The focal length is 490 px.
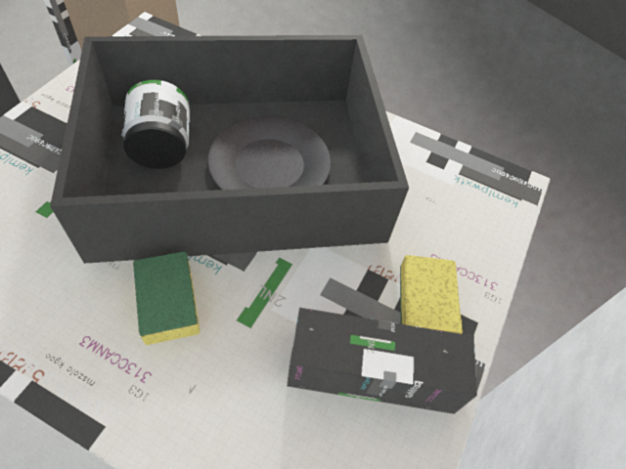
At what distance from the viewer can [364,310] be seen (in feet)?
2.027

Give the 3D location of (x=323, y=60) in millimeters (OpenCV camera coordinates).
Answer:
(16, -271, 760)

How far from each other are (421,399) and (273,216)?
266 millimetres

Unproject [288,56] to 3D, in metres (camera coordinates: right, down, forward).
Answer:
(-0.038, -0.271, 0.745)

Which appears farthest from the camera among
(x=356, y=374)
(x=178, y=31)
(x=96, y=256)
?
(x=178, y=31)

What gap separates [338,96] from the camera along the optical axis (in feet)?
2.702

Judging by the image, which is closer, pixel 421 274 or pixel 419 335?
pixel 419 335

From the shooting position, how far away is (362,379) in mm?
502

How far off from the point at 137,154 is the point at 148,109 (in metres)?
0.065

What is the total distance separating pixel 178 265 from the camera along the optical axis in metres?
0.593

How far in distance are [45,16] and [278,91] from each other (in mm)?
2199

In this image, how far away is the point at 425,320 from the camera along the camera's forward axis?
583 millimetres

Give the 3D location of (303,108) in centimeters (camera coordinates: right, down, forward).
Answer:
(-1.5, -20.8, 81.3)

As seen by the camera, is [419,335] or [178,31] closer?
[419,335]

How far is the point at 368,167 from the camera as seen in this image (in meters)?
0.717

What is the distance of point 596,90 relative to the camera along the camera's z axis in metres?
2.429

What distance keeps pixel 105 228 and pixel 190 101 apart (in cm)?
30.9

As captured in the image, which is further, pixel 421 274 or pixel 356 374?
pixel 421 274

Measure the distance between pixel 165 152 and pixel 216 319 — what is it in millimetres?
251

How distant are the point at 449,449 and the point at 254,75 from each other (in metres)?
0.588

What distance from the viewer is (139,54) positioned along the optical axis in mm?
710

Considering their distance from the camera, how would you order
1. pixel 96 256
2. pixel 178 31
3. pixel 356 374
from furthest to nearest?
pixel 178 31 → pixel 96 256 → pixel 356 374

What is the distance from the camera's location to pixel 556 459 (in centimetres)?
83.0
